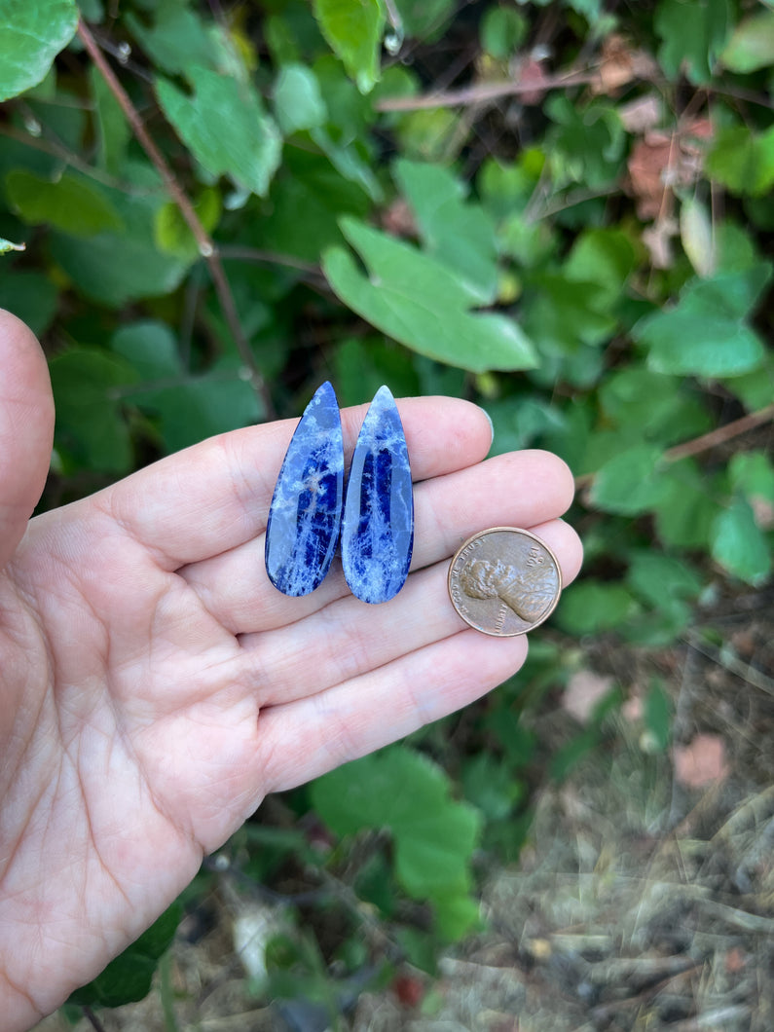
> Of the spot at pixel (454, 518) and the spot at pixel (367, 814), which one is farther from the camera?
spot at pixel (367, 814)
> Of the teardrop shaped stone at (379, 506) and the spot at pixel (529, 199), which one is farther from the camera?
spot at pixel (529, 199)
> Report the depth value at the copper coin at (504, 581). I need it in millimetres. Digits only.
161
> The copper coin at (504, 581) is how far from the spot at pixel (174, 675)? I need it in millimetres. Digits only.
57
